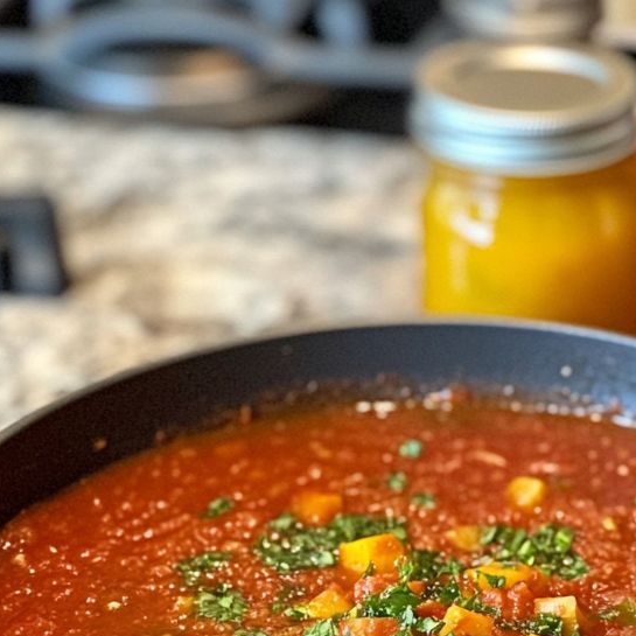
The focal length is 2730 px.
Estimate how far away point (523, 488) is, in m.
0.82
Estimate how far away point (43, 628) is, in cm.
74.9
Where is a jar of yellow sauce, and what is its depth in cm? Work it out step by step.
Position in the image: (531, 183)
Edges: (505, 44), (560, 321)
Size in the image = sqrt((560 - 505)**2 + (321 - 44)**2) = 282 px
Real size ~ 9.3 cm
Distance from the camera = focal length * real size / size in the image = 2730 * 9.3 / 282 = 90.0 cm
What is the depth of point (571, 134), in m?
0.88
